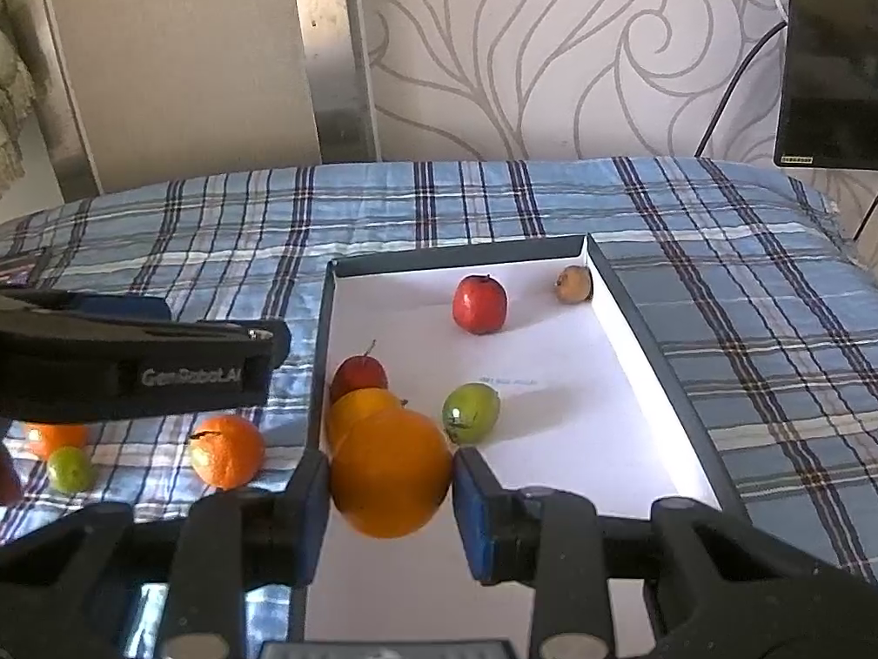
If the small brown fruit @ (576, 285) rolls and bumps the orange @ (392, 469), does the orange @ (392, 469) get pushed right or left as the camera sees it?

left

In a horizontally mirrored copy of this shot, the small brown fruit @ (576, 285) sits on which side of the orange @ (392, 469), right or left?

left

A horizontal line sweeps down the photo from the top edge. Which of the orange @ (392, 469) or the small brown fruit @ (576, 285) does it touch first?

the small brown fruit

